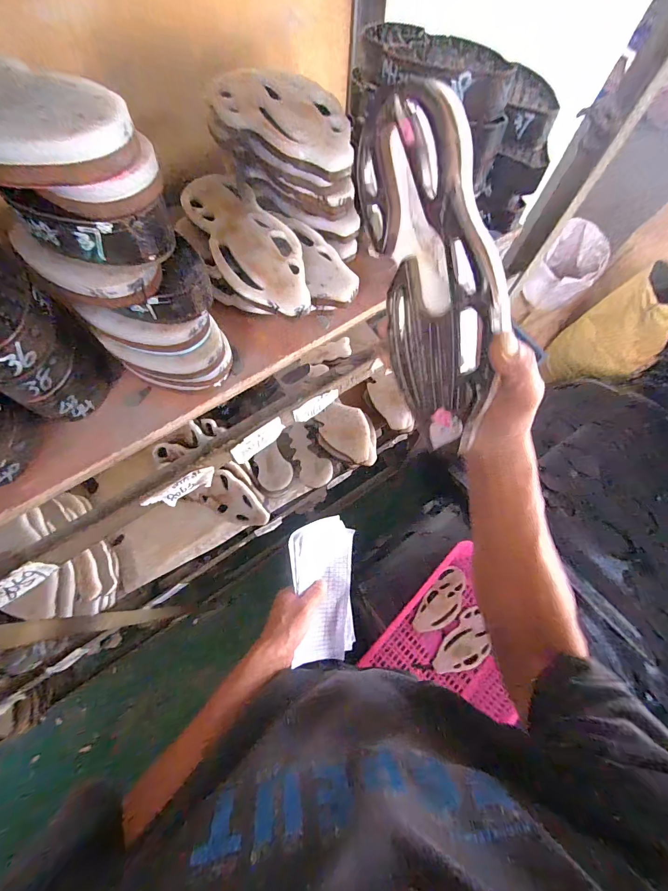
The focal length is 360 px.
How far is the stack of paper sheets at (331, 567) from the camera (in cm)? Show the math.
Opposite edges: (321, 518), (326, 659)
True size: about 21.8 cm
Size in the image = sqrt((326 - 321)^2 + (659 - 518)^2) = 141 px
Distance = focal length * true size / size in the image = 360 * 21.8 / 141 = 55.7 cm
